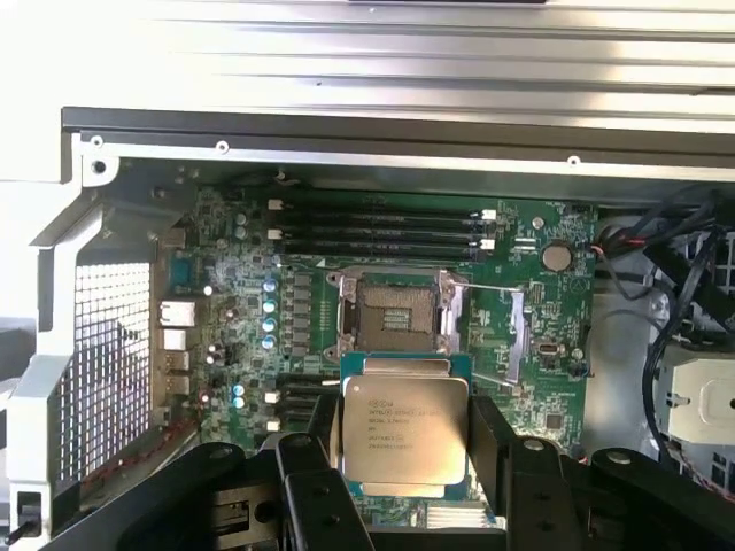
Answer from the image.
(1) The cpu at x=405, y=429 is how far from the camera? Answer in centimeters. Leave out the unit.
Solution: 13.8
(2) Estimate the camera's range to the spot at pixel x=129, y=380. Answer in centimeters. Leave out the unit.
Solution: 27.3
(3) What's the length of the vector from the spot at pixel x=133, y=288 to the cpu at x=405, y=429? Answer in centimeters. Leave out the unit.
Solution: 21.0
